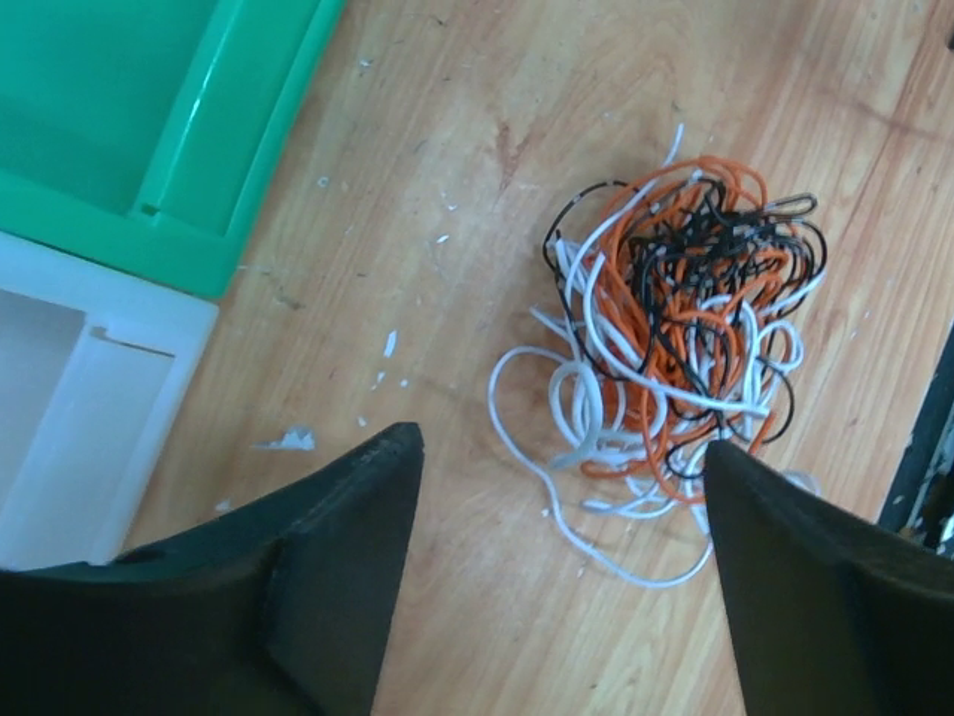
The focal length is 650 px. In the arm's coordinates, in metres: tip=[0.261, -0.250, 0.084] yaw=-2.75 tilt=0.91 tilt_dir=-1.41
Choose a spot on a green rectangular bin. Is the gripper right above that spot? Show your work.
Green rectangular bin: at (108, 108)
Going straight down, the gripper lands at: (504, 418)
Error right in the picture ≈ -0.116 m
Error up in the picture ≈ 0.088 m
Picture right, in the arm's axes = (cos(yaw), sin(yaw)) = (cos(-2.75), sin(-2.75)) = (-0.924, -0.382)
Picture up, in the arm's axes = (-sin(yaw), cos(yaw)) = (0.382, -0.924)
Move = error right × picture right + error up × picture up = -0.116 × (-0.924, -0.382) + 0.088 × (0.382, -0.924) = (0.141, -0.037) m
Goal = tip + move = (0.261, -0.250) + (0.141, -0.037) = (0.402, -0.287) m
Distance to move = √(0.141² + (-0.037)²) = 0.146 m
Lined up (within 0.02 m)? 0.146 ≥ 0.02, so no
